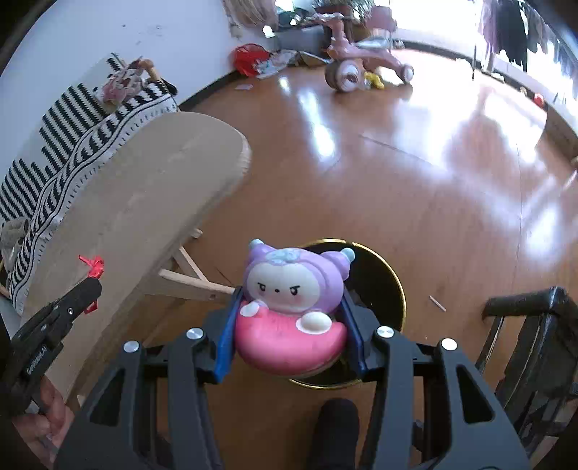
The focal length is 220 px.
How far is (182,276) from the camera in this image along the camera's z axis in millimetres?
360

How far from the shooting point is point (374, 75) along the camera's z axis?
1.10m

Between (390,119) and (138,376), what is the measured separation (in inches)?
47.67

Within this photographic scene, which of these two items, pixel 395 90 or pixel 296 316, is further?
pixel 395 90

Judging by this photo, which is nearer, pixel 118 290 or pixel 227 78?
pixel 118 290

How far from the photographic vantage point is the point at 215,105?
1.50 m

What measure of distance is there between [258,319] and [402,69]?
1666mm

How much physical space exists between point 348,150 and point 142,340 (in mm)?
1111

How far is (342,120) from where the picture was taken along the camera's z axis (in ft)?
3.21

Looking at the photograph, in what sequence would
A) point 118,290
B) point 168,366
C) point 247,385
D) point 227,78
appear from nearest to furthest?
1. point 168,366
2. point 118,290
3. point 247,385
4. point 227,78

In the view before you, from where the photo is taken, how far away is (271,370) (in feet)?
0.24

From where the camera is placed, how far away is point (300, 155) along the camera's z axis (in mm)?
901

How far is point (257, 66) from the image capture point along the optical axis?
64.24 inches

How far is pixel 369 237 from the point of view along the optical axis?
2.101 feet

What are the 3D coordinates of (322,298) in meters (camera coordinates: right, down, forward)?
(0.014, 0.026, 0.092)

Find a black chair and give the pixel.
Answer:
(534, 347)

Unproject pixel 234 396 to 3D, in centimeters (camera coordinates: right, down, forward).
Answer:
(-15.6, 44.6, 48.9)

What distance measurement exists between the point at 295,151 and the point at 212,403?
100.2cm

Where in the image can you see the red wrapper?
[92,265]
